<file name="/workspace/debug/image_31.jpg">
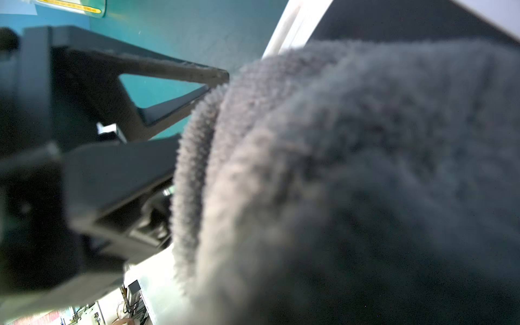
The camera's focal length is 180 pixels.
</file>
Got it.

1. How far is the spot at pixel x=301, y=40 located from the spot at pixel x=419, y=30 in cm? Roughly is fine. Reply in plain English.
About 5 centimetres.
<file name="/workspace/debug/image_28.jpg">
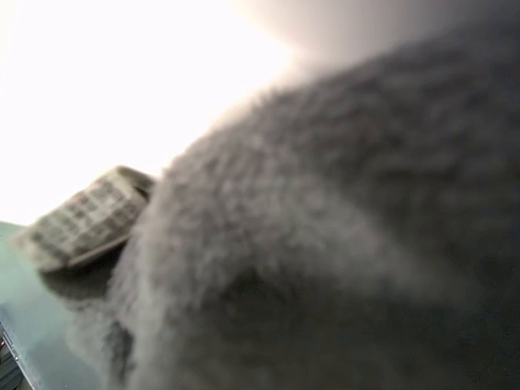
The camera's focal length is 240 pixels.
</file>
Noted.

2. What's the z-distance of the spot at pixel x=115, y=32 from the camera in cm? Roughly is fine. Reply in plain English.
About 6 centimetres from the camera.
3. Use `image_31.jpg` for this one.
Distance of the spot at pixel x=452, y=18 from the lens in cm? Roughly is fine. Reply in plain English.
That's 6 centimetres.
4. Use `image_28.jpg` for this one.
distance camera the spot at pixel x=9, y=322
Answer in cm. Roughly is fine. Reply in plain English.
About 36 centimetres.
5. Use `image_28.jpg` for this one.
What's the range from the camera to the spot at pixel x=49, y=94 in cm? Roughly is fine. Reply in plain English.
Around 7 centimetres.
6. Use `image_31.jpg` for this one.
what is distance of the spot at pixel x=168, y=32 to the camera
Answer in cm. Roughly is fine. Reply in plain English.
It's about 18 centimetres away.
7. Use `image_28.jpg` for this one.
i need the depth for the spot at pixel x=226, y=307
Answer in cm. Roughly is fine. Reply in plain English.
Depth: 6 centimetres.
